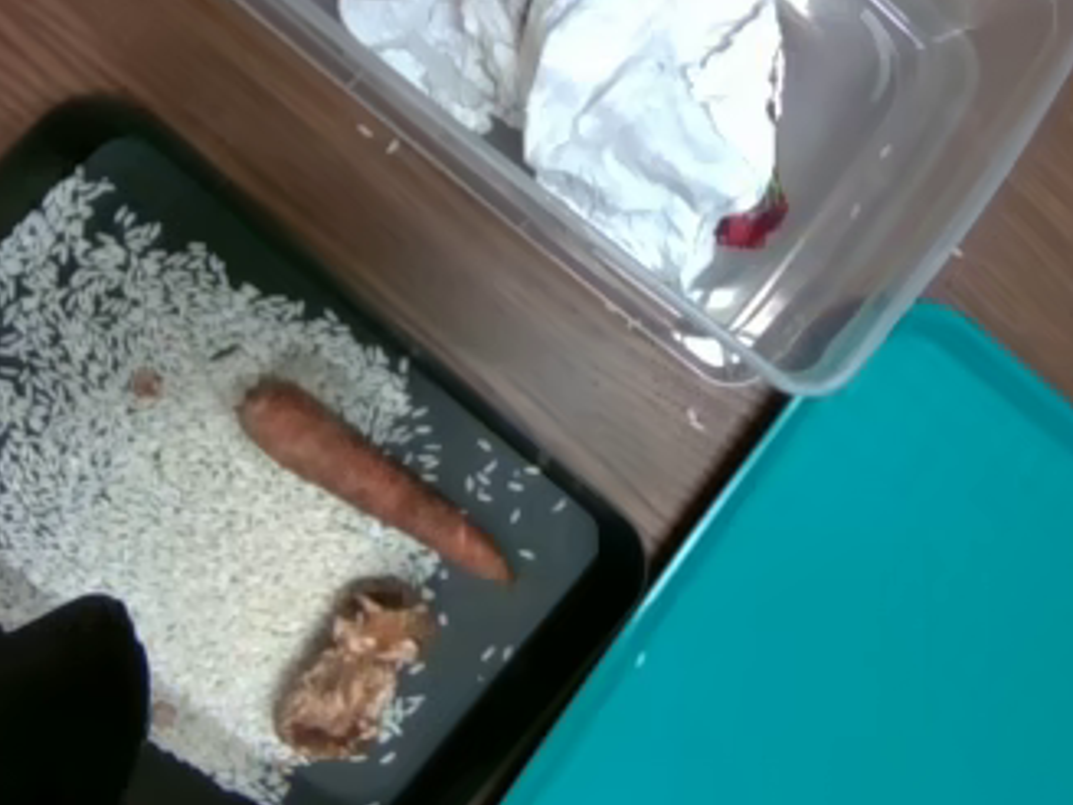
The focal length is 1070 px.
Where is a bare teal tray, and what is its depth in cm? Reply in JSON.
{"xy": [865, 701], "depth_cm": 46.8}
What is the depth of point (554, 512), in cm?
43.2
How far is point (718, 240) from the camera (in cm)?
42.4
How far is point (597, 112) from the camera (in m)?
0.39
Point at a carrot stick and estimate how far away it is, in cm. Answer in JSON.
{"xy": [299, 430], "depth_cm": 38.4}
